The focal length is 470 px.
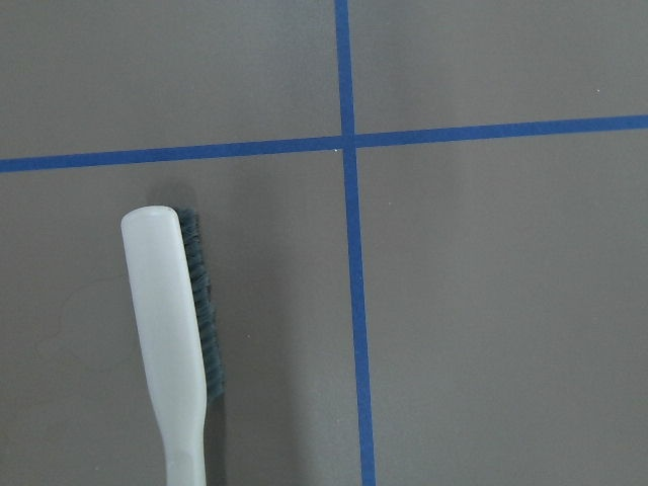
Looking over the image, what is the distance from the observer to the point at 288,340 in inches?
13.77

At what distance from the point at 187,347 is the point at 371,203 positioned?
0.536 feet

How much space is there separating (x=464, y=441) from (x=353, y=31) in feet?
1.032

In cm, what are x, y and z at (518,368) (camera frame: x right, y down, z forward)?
(14.2, 9.3, 34.3)

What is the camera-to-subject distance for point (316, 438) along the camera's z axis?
0.348 meters

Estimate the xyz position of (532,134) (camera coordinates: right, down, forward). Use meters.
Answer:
(0.152, -0.079, 0.344)

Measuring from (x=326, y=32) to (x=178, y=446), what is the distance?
0.306 m

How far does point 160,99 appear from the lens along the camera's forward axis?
0.354 metres

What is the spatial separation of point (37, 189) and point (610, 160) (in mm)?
428

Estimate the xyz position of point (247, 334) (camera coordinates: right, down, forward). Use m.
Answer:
(-0.058, 0.070, 0.351)

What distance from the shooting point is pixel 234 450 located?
0.350m

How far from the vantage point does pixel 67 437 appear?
0.355 m

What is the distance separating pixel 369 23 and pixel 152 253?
0.228 meters

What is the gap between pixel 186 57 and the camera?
1.159 ft

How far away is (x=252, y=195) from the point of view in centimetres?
35.1

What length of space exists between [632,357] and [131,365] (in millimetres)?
371

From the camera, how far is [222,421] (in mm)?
351

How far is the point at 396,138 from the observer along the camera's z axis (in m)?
0.348
